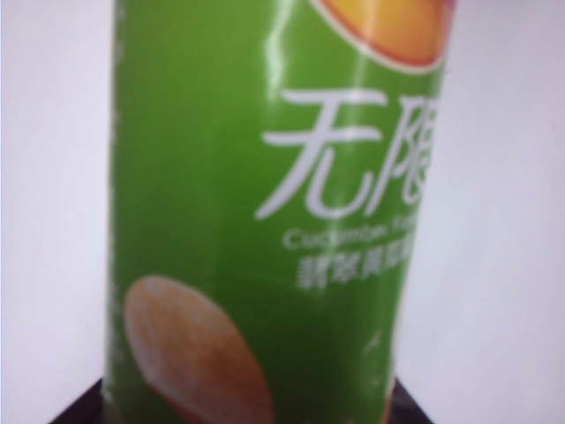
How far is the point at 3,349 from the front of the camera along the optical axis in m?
0.217

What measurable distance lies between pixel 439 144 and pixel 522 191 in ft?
0.155

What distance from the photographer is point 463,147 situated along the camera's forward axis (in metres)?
0.199

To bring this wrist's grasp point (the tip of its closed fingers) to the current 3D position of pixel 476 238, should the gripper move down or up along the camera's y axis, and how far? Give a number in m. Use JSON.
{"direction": "up", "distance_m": 0.025}

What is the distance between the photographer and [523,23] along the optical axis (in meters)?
0.192

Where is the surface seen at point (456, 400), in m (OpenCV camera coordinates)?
(0.087, 0.098, 0.210)

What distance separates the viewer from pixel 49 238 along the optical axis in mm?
212

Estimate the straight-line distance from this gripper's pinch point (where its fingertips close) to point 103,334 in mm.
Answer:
149

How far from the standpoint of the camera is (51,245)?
212 millimetres

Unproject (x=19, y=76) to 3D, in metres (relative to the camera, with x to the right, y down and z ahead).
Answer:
(-0.139, -0.070, 0.206)

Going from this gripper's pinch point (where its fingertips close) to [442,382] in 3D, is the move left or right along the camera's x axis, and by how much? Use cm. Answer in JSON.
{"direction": "right", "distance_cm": 8.9}

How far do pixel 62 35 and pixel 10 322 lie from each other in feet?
0.503

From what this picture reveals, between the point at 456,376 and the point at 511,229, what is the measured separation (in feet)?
0.266

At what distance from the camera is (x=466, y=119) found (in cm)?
19.8

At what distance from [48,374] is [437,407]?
208mm

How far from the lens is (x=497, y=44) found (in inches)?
7.63

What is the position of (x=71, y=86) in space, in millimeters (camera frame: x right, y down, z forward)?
(-112, -65, 206)

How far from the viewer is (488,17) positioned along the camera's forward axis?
193 millimetres

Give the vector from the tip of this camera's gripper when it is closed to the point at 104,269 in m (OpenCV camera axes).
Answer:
(-0.088, -0.008, 0.116)

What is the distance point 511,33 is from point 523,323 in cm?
14.4

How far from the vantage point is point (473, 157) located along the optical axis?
0.199 meters

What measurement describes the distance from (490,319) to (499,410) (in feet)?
0.161
